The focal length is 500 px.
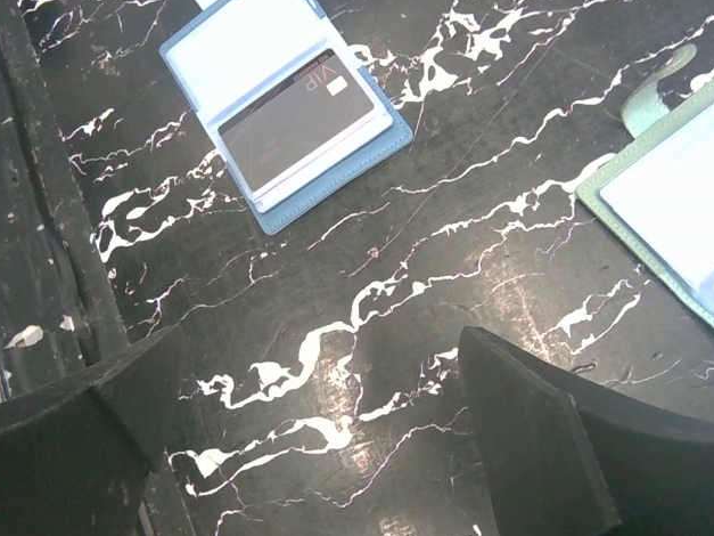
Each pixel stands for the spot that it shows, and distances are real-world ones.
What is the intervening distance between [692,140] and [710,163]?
1.4cm

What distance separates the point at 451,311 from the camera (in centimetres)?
26.7

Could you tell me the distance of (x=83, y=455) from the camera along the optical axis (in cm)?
8.3

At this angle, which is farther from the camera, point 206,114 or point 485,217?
point 206,114

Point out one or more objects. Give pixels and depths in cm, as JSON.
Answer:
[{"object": "bare marbled table", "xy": [357, 258], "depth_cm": 28.2}, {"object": "paler sky-blue holder", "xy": [711, 201], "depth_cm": 24.5}, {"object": "card holder", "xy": [236, 47], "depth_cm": 31.1}, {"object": "dark VIP card", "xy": [300, 110], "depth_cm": 29.2}]

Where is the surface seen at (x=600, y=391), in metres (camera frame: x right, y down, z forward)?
(0.046, 0.023, 0.095)

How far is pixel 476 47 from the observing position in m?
0.290

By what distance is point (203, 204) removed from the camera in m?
0.308

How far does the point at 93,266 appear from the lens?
0.318m

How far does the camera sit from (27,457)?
2.67 inches

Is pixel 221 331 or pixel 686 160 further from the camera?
pixel 221 331

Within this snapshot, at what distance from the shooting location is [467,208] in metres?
0.275

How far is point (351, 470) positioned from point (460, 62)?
9.34 inches

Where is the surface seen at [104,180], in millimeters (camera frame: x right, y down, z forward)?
(-173, -60, 327)

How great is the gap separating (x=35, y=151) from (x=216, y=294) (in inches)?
7.40

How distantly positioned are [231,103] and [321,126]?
6.4 cm

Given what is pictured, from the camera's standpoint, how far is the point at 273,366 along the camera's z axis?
281 mm

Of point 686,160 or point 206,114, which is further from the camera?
point 206,114
